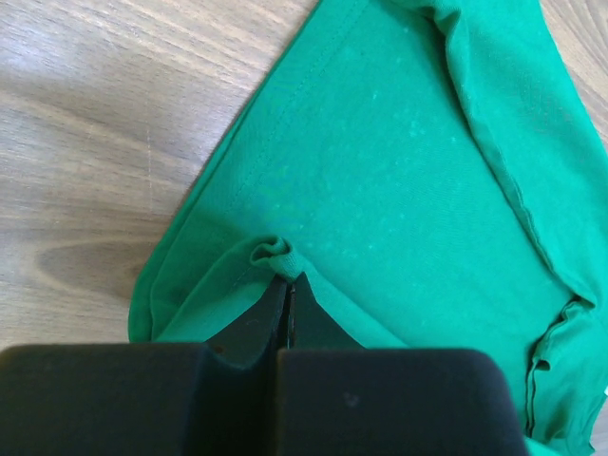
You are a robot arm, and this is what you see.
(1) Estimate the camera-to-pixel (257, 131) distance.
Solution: Pixel (257, 131) sits about 16.7cm away.
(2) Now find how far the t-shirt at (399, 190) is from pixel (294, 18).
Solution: ~10.6cm
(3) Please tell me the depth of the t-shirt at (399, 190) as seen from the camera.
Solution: Its depth is about 21.7cm.
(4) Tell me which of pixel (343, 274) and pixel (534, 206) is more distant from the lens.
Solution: That would be pixel (534, 206).
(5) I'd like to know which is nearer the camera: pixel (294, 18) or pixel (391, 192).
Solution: Pixel (294, 18) is closer to the camera.
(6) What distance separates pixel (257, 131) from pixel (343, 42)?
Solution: Somewhere around 6.1cm.
